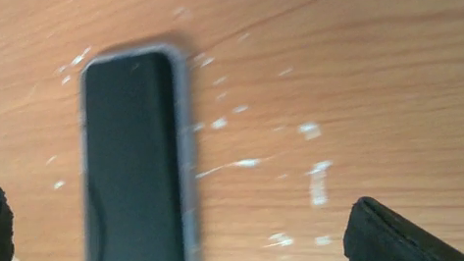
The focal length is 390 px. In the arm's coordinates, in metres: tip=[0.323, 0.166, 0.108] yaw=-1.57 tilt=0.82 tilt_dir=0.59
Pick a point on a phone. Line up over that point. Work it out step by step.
Phone: at (141, 231)
Going straight down, the gripper lands at: (291, 177)
Offset right in the image ≈ -0.079 m
Offset up in the image ≈ -0.031 m
Image right, in the arm's axes = (cos(yaw), sin(yaw)) = (cos(-1.57), sin(-1.57)) = (0.001, -1.000)
Image up, in the arm's axes = (-sin(yaw), cos(yaw)) = (1.000, 0.001)
Move = offset right * image right + offset up * image up = -0.079 * (0.001, -1.000) + (-0.031) * (1.000, 0.001) = (-0.031, 0.079) m
Target = tip + move = (0.323, 0.166) + (-0.031, 0.079) = (0.292, 0.245) m
Distance to move = sqrt((-0.031)^2 + 0.079^2) = 0.085 m
Lined up before the move (within 0.02 m)? 0.085 >= 0.02, so no
